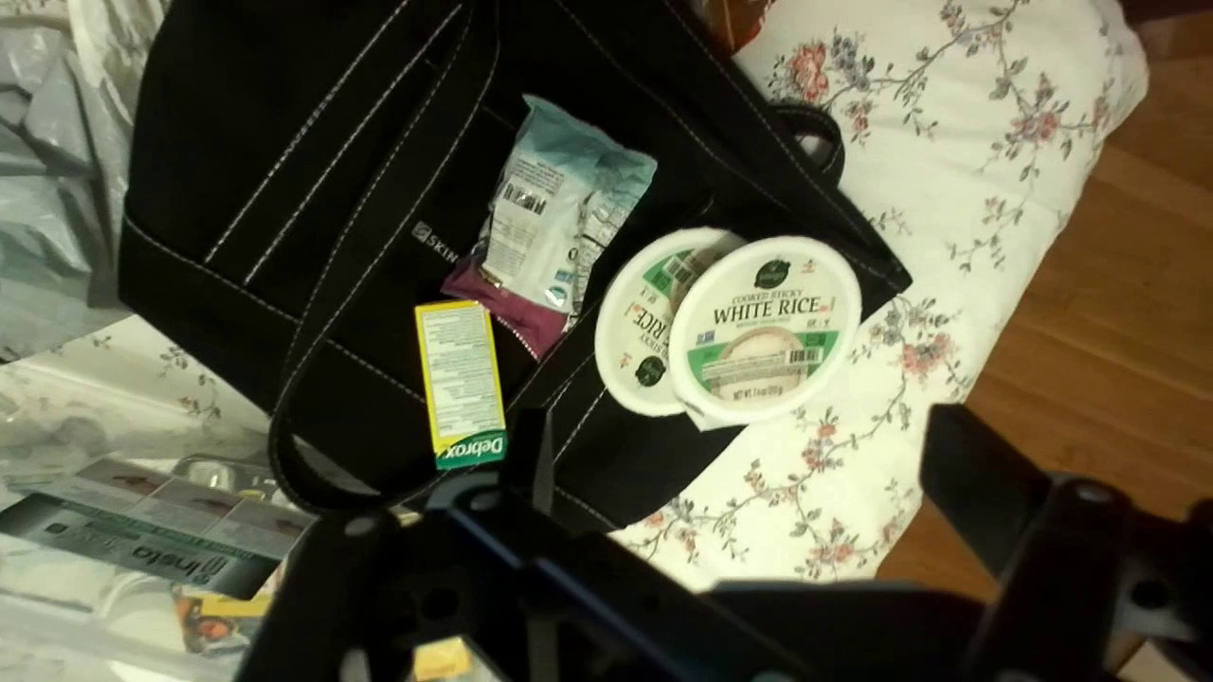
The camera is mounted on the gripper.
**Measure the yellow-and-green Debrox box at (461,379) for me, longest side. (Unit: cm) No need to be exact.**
About 10 centimeters.

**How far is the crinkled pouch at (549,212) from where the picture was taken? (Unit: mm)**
I'd estimate 397 millimeters.

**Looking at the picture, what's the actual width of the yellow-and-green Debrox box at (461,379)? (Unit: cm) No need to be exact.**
I'd put it at 5 centimeters.

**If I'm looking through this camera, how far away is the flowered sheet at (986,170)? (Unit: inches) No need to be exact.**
Around 19 inches.

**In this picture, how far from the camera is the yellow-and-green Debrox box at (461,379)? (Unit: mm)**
Roughly 439 millimeters from the viewpoint.

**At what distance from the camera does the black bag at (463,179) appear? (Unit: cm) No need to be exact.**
It's 45 centimeters away.

